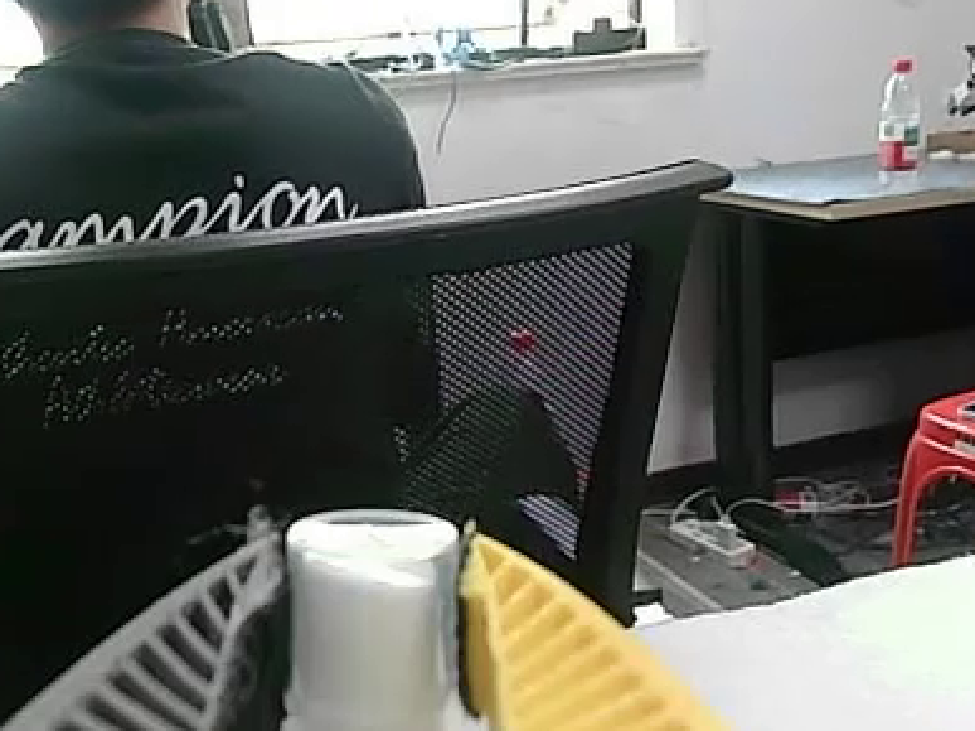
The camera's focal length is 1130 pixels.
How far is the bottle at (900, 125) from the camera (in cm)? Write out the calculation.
Actual size ≈ 17.0 cm
Edges: (900, 59), (900, 170)
Apparent size = 170 − 59 = 111 px
Distance from the camera = focal length × actual size ÷ apparent size = 1130 × 17.0 ÷ 111 = 173.1 cm
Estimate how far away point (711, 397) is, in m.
2.110
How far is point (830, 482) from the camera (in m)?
2.075
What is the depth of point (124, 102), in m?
0.715
